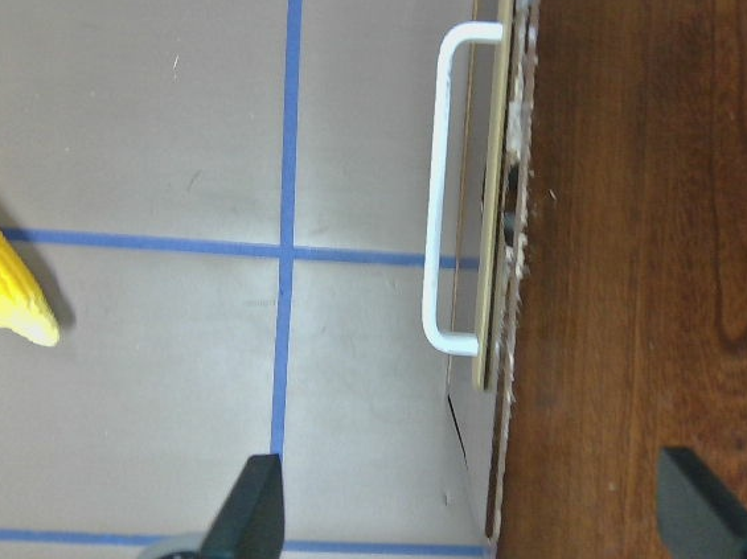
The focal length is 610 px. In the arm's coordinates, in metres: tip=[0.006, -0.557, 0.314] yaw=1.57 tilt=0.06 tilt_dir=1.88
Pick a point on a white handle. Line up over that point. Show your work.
White handle: pixel (459, 344)
Spot straight below the gripper: (425, 326)
Offset right in the picture ≈ 0.018 m
Offset up in the picture ≈ -0.010 m
Picture right, in the arm's axes = (cos(yaw), sin(yaw)) = (cos(1.57), sin(1.57)) = (0.001, 1.000)
Picture up, in the arm's axes = (-sin(yaw), cos(yaw)) = (-1.000, 0.001)
Move = offset right × picture right + offset up × picture up = 0.018 × (0.001, 1.000) + (-0.010) × (-1.000, 0.001) = (0.010, 0.018) m
New position = tip + move = (0.006, -0.557) + (0.010, 0.018) = (0.016, -0.539) m
Length of the move = √(0.010² + 0.018²) = 0.021 m
Lined up before the move (within 0.02 m)? 0.021 ≥ 0.02, so no
